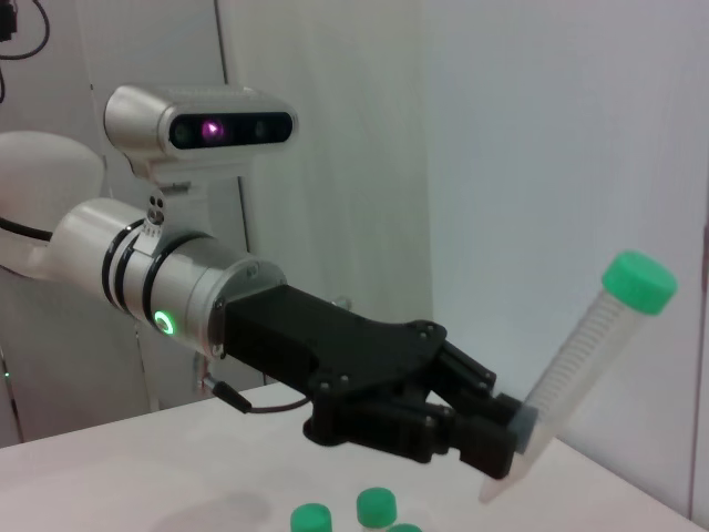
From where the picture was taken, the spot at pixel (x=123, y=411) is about 2.3 m away.
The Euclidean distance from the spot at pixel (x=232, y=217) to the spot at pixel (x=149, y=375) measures 0.6 m.
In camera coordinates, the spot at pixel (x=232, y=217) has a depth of 2.2 m.
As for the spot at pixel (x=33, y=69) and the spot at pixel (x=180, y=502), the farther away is the spot at pixel (x=33, y=69).
